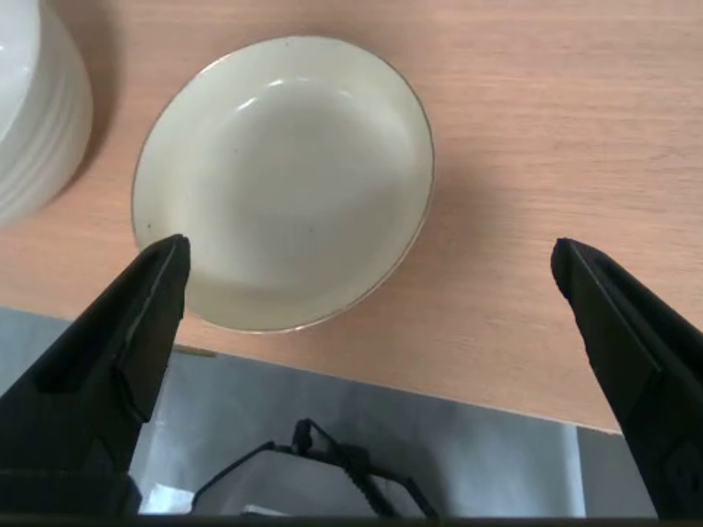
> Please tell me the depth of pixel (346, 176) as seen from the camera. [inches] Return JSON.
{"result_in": 10}
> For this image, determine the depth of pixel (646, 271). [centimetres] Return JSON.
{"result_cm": 20}
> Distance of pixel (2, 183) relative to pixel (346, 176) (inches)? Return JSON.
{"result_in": 6}
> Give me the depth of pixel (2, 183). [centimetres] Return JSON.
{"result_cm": 21}
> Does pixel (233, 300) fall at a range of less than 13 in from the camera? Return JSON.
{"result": true}
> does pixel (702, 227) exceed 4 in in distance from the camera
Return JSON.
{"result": true}
